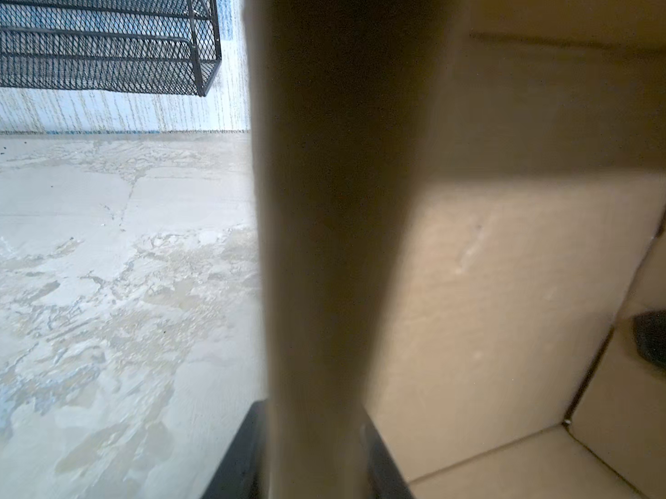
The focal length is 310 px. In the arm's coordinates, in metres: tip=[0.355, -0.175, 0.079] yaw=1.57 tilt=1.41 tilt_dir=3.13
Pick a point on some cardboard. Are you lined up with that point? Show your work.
Cardboard: pixel (540, 480)
Going straight down, the gripper lands at: (296, 495)
Offset right in the picture ≈ 0.106 m
Offset up in the picture ≈ 0.002 m
Picture right, in the arm's axes = (cos(yaw), sin(yaw)) = (cos(1.57), sin(1.57)) = (0.001, 1.000)
Picture up, in the arm's axes = (-sin(yaw), cos(yaw)) = (-1.000, 0.001)
Move = offset right × picture right + offset up × picture up = 0.106 × (0.001, 1.000) + 0.002 × (-1.000, 0.001) = (-0.002, 0.106) m
Goal = tip + move = (0.355, -0.175) + (-0.002, 0.106) = (0.353, -0.069) m
Distance to move = √((-0.002)² + 0.106²) = 0.106 m
Lined up (within 0.02 m)? 0.106 ≥ 0.02, so no
